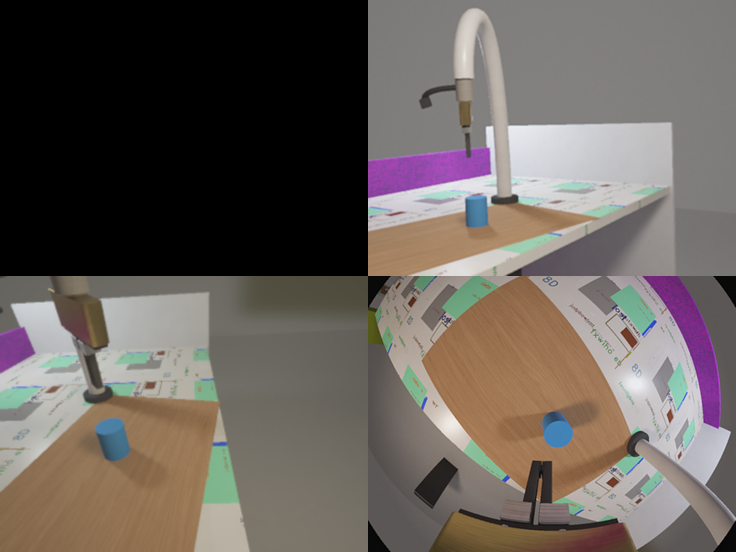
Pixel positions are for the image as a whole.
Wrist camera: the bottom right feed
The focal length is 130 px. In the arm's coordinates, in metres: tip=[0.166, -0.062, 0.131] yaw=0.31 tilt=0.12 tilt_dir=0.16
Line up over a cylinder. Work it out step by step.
Cylinder: pixel (557, 430)
Spot straight below the gripper: (538, 418)
Error right in the image ~ 0.033 m
Error up in the image ~ -0.002 m
Image right, in the arm's axes = (cos(yaw), sin(yaw)) = (cos(0.31), sin(0.31)) = (0.952, 0.305)
Image up, in the arm's axes = (-sin(yaw), cos(yaw)) = (-0.305, 0.952)
Move = error right * image right + error up * image up = 0.033 * (0.952, 0.305) + (-0.002) * (-0.305, 0.952) = (0.032, 0.008) m
Target = tip + move = (0.166, -0.062) + (0.032, 0.008) = (0.198, -0.054) m
Length of the move = sqrt(0.032**2 + 0.008**2) = 0.033 m
Lined up before moving (within 0.02 m)? 0.033 >= 0.02, so no
